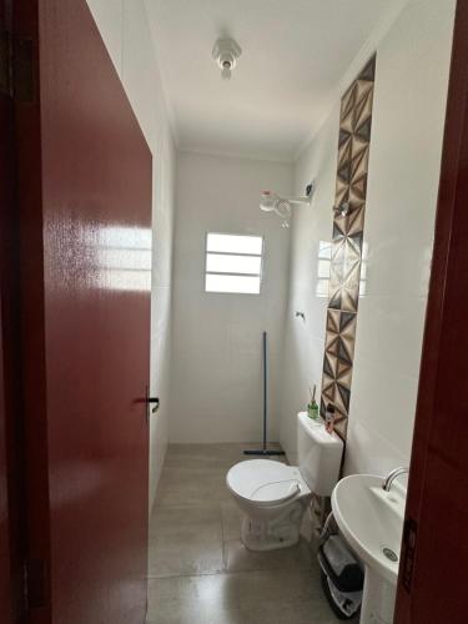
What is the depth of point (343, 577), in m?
1.283
